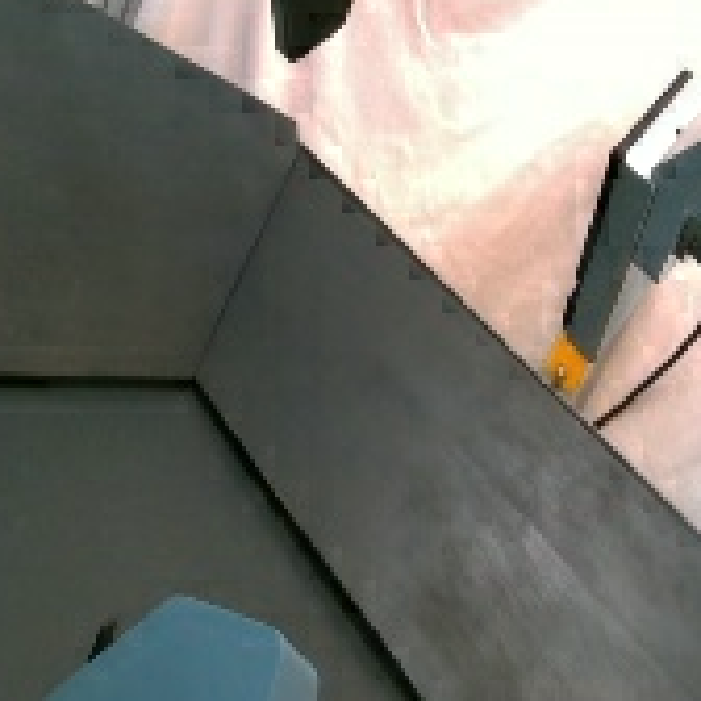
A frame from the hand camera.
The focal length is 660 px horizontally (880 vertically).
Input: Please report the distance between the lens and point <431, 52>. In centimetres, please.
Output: It's roughly 72.4 cm from the lens.
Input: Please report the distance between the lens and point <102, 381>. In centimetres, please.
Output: It's roughly 47.8 cm from the lens.
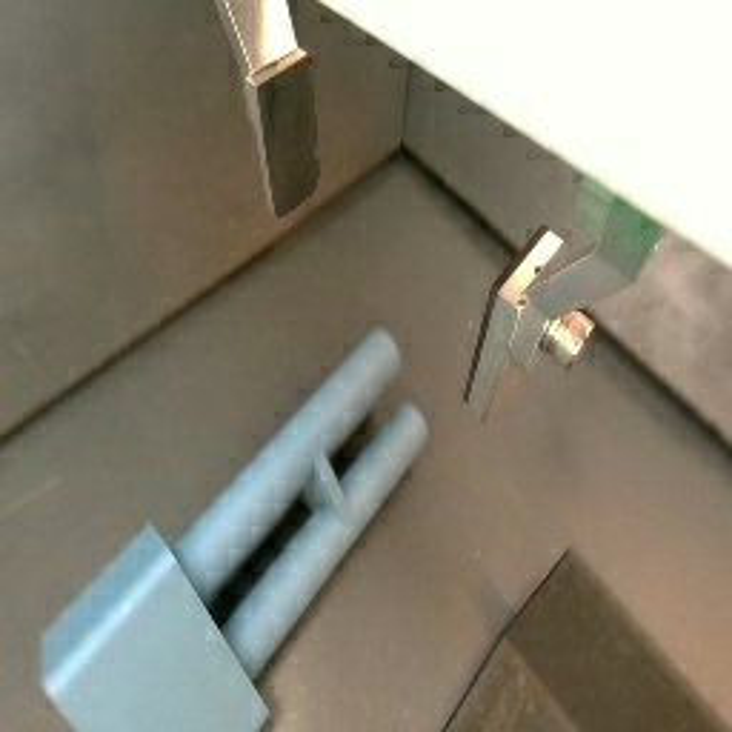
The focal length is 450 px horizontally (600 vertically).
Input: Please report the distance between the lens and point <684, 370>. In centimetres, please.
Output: It's roughly 24.6 cm from the lens.
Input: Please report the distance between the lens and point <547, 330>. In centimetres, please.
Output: It's roughly 10.9 cm from the lens.
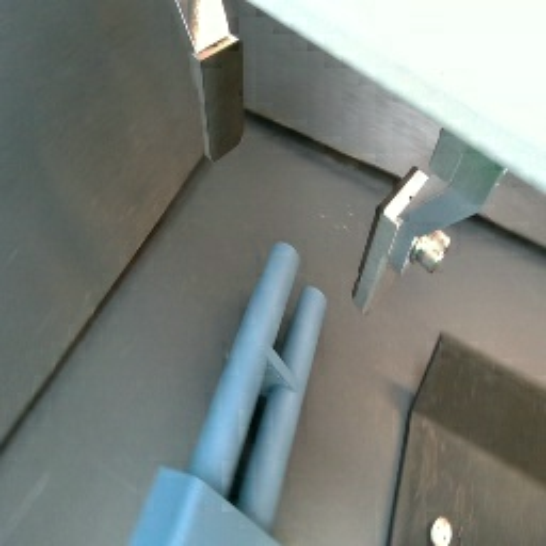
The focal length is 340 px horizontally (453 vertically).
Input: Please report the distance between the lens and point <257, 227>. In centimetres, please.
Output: It's roughly 27.1 cm from the lens.
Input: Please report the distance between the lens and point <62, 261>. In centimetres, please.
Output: It's roughly 21.0 cm from the lens.
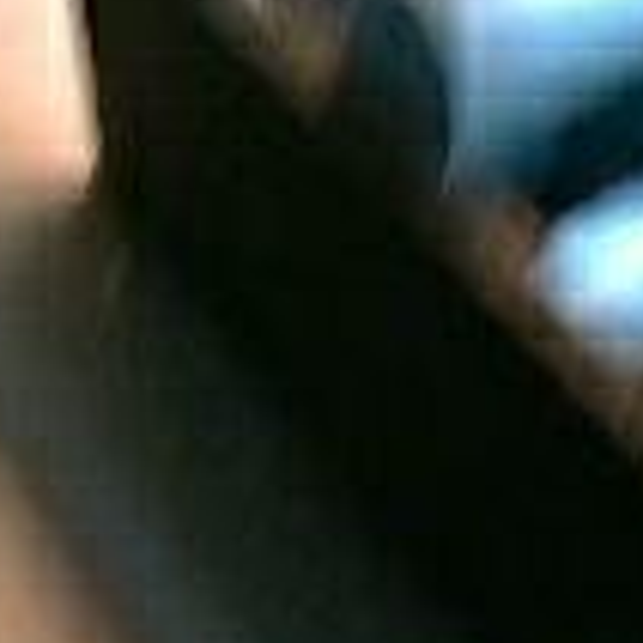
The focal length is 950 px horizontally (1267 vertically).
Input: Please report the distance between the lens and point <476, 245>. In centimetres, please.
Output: It's roughly 9.4 cm from the lens.
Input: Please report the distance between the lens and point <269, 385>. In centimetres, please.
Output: It's roughly 13.4 cm from the lens.
